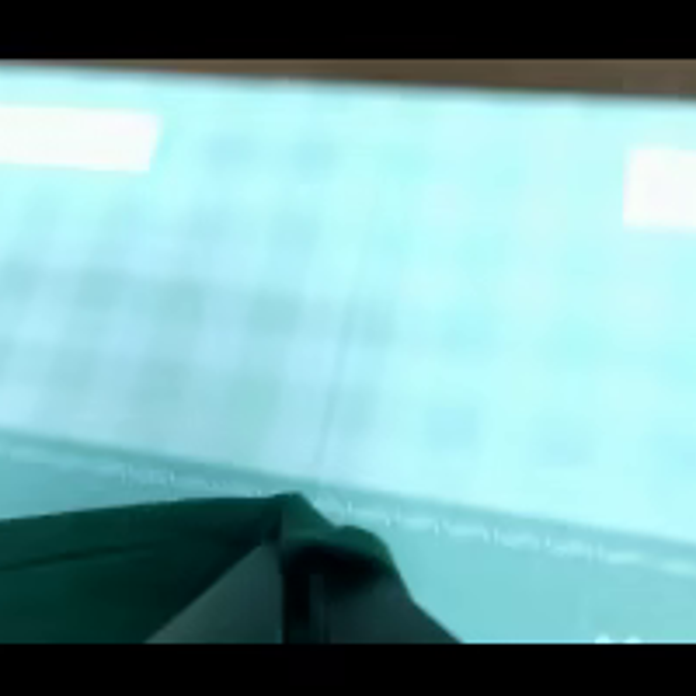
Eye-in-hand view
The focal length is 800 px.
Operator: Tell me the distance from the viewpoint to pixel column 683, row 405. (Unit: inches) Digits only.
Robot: 23.5
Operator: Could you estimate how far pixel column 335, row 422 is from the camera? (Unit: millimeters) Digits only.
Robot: 619
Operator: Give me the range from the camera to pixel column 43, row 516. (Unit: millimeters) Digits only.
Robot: 587
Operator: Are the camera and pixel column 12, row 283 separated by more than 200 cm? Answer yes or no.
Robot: No
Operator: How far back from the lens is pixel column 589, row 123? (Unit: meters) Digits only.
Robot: 0.713
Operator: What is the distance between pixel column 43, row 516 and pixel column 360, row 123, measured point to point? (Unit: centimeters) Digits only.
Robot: 43.6
